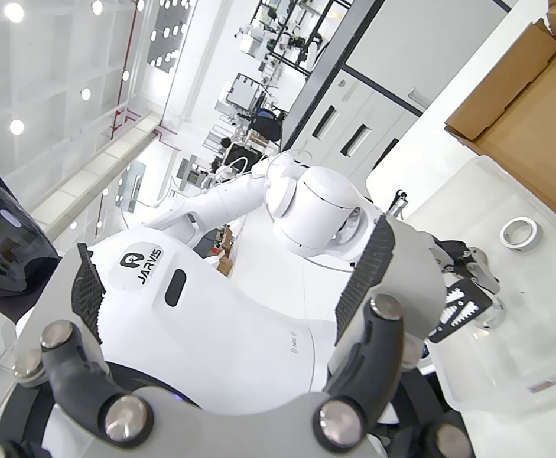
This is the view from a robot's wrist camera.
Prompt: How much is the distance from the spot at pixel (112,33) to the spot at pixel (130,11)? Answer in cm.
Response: 61.6

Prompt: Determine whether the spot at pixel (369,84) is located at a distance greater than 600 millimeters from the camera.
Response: yes

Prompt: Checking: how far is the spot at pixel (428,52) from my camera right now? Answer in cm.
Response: 89.0

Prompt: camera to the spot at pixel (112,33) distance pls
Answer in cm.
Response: 439.8

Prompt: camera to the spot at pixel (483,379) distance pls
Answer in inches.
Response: 15.5

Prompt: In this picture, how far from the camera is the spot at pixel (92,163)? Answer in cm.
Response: 483.6

